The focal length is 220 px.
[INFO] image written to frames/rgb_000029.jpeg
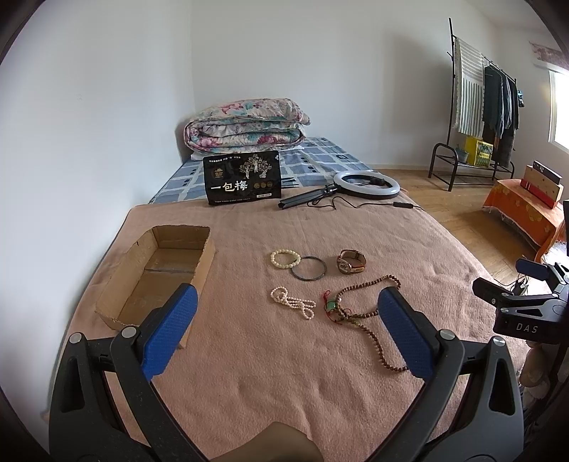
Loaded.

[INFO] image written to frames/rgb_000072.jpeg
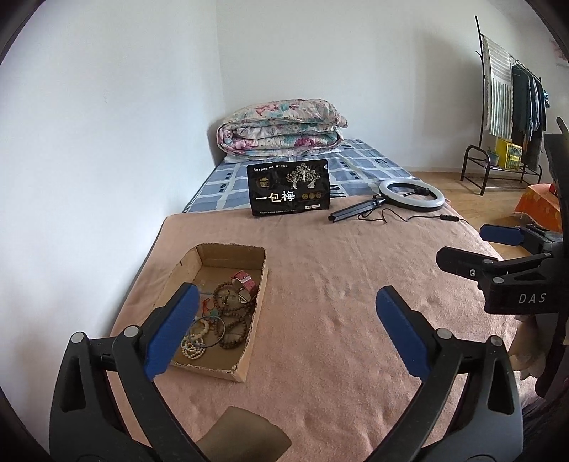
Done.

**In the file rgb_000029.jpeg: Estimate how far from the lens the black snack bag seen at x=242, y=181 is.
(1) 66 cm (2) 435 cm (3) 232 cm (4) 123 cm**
1

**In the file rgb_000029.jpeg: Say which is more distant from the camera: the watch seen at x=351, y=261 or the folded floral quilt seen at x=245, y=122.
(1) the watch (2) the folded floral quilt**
2

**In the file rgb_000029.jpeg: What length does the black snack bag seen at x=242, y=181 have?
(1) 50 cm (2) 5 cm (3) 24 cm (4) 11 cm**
3

